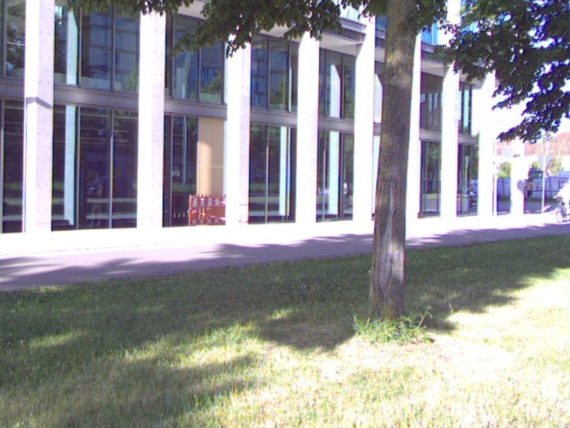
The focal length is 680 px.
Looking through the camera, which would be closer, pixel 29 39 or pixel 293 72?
pixel 29 39

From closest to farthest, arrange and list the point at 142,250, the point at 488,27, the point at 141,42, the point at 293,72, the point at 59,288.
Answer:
the point at 59,288
the point at 142,250
the point at 488,27
the point at 141,42
the point at 293,72

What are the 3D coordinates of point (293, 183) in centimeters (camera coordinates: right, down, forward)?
(26, -125, 2955)

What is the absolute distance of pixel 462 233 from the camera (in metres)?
22.0

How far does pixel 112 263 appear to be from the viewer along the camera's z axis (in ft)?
36.6

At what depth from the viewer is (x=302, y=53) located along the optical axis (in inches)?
959

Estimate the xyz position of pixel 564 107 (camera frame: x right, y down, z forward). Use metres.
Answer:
(5.57, -2.13, 15.54)

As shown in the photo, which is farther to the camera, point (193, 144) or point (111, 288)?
point (193, 144)

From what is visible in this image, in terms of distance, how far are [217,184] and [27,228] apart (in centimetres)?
886

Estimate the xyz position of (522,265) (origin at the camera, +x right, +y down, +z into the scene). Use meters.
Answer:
(4.01, 0.83, 13.22)

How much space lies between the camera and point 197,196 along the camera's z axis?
22107 mm

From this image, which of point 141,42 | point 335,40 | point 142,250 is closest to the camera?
point 142,250

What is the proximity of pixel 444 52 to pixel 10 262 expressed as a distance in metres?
10.4

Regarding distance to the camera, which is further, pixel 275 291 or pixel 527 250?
pixel 527 250

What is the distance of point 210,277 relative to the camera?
34.3ft

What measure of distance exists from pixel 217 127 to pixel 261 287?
14.7 metres

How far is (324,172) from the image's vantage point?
28.6 meters

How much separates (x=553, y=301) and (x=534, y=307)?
1.70 ft

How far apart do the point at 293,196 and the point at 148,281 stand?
19985 mm

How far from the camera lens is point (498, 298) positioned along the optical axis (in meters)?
9.23

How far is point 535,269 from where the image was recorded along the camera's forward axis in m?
12.6

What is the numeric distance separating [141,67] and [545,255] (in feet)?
34.8

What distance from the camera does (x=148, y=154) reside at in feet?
60.3
